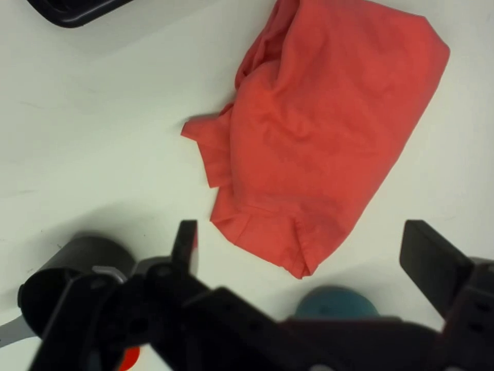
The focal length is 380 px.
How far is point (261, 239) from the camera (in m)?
0.446
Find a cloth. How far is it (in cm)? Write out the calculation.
Position in the image: (301, 143)
Edges: (237, 72), (389, 169)
Span in the image = √((389 − 237)² + (169 − 72)²) = 180 px
Actual span ≈ 17.6 cm
Distance = focal length × actual span / span in the image = 380 × 17.6 / 180 = 37.2 cm
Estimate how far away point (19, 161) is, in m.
0.444
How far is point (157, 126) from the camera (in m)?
0.420
